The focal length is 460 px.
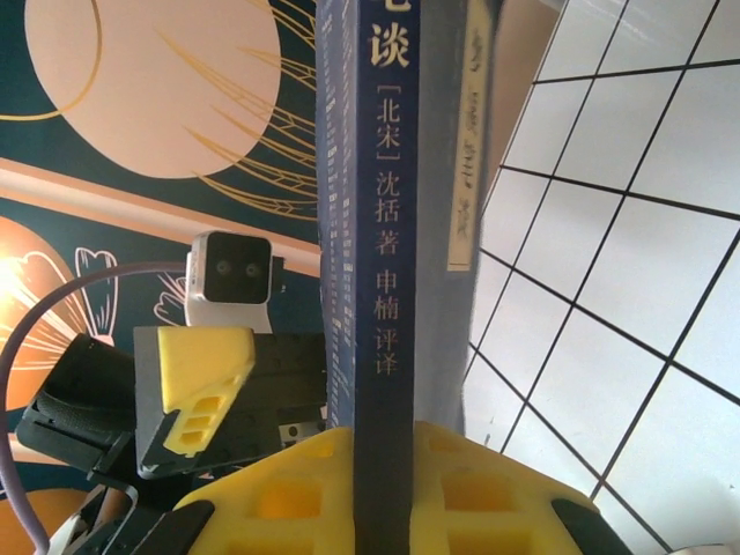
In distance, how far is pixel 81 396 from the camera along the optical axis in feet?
0.88

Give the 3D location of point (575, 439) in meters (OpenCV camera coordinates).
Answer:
(0.163, 0.125, 0.359)

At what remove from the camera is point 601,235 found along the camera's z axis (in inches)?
15.10

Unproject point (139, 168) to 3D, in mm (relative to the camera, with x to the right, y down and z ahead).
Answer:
(-263, -130, 518)

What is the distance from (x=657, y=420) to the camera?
0.991 feet

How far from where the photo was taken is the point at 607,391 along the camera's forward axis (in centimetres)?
34.3

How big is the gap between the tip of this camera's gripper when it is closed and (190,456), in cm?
13.6

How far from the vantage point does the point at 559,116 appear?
1.551 ft

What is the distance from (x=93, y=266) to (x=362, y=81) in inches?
22.97

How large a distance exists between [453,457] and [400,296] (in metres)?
0.03

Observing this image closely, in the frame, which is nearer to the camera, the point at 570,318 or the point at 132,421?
the point at 132,421

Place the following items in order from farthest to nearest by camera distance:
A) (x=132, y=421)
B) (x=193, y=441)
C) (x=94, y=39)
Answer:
1. (x=94, y=39)
2. (x=132, y=421)
3. (x=193, y=441)

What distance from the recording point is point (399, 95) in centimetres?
6.1

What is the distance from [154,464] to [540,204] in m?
0.41

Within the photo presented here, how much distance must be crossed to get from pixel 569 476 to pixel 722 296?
17.4 centimetres

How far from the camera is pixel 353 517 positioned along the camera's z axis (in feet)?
0.21

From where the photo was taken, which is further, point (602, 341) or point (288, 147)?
point (288, 147)

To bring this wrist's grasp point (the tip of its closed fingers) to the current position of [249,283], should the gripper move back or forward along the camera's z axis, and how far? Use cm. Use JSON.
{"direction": "forward", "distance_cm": 18.6}

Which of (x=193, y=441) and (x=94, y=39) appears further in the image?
(x=94, y=39)

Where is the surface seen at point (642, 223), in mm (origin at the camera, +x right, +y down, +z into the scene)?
(210, -45, 349)

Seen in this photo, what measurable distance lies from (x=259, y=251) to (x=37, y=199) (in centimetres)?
38.1

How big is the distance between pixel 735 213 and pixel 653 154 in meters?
0.09

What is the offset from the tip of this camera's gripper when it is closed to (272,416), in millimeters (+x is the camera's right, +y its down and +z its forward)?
(-55, 39, 157)

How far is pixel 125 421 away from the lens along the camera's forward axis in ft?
0.90

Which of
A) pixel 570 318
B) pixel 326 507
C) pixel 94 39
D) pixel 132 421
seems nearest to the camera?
pixel 326 507

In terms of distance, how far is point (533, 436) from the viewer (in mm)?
401

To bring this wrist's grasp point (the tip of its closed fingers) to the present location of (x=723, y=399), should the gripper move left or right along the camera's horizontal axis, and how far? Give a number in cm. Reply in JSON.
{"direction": "right", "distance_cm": 20.8}
